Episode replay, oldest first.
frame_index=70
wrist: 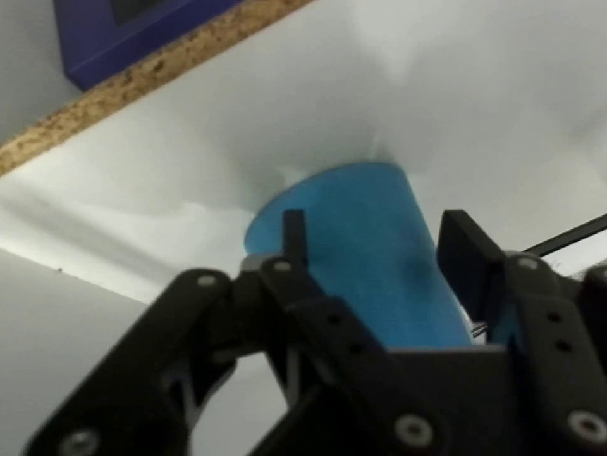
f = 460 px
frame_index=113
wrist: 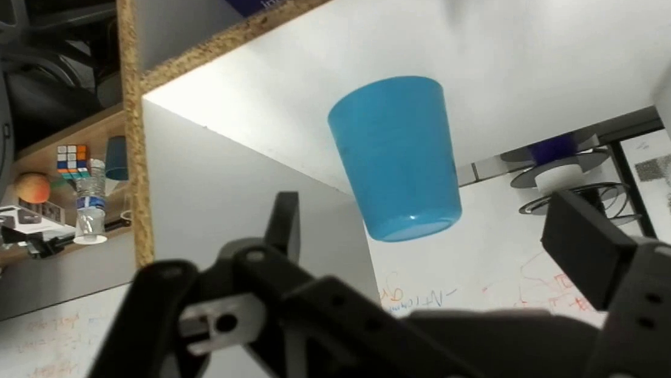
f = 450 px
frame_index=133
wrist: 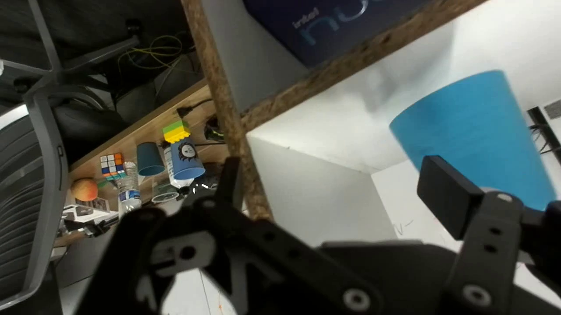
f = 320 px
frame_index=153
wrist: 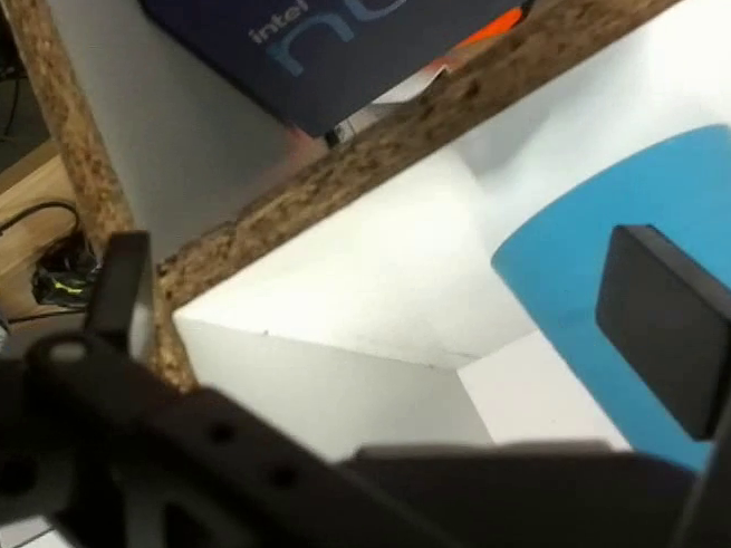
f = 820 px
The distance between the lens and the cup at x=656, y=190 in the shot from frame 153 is 23.2 cm.
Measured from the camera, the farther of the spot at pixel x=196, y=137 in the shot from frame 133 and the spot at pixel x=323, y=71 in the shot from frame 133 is the spot at pixel x=196, y=137 in the shot from frame 133.
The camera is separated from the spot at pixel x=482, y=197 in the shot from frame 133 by 11.4 cm.
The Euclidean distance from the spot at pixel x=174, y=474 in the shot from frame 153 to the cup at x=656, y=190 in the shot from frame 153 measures 18.1 cm.
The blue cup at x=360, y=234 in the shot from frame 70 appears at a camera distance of 17.1 cm.
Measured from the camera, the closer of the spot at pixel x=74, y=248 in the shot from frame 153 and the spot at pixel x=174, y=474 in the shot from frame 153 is the spot at pixel x=174, y=474 in the shot from frame 153.
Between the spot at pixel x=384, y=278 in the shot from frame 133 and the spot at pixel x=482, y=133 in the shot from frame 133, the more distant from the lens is the spot at pixel x=482, y=133 in the shot from frame 133.
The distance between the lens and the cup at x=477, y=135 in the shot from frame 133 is 19.4 cm.
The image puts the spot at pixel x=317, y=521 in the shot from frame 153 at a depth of 7.5 cm.
